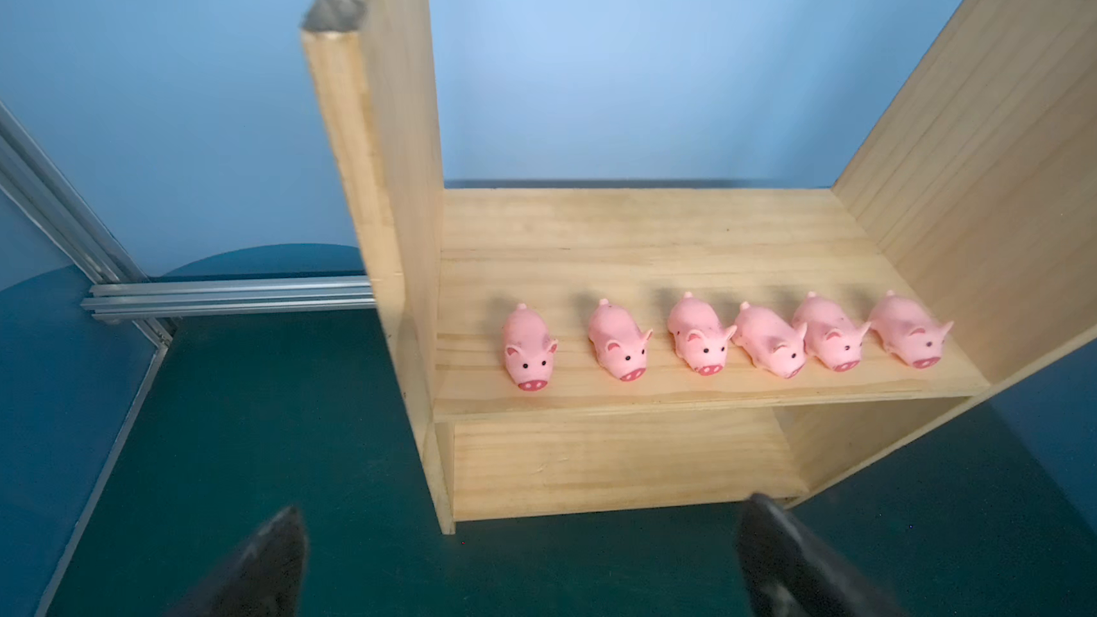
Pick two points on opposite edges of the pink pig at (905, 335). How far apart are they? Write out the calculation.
Physical span ≈ 3.7 cm
Edge pixels: (895, 354), (921, 306)
Span in pixels = √((921 - 895)² + (354 - 306)²) = 55 px
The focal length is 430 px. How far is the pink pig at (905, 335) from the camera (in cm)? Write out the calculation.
Distance from the camera = focal length · physical span / span in pixels = 430 · 3.7 / 55 = 28.9 cm
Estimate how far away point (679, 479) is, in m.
0.46
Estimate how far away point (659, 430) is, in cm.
48.6
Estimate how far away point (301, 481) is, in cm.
48.4
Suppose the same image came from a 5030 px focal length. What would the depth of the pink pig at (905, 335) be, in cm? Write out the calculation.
Distance from the camera = focal length · physical span / span in pixels = 5030 · 3.7 / 55 = 338.4 cm
